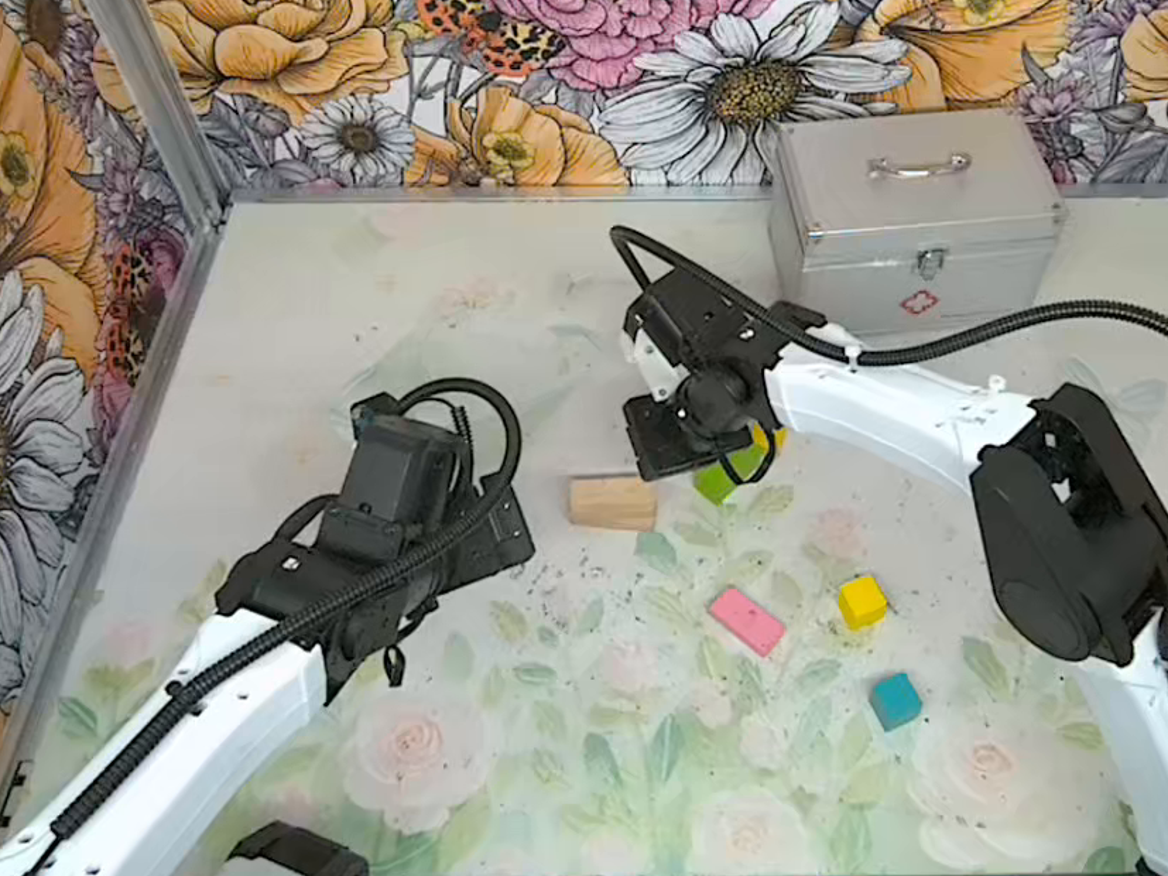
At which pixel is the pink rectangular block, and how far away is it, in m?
(760, 630), 0.905 m
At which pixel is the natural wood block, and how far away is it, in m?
(589, 500), 0.949 m
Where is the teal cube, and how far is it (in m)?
(893, 698), 0.876 m
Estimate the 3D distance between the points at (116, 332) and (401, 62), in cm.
39.7
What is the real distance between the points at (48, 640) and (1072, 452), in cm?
88.2
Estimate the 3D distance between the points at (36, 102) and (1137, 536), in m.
0.95
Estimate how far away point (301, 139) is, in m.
1.22
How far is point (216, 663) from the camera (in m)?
0.53
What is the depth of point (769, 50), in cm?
112.5
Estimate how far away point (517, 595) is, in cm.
93.3
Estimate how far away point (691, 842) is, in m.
0.81
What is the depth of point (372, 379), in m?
1.08
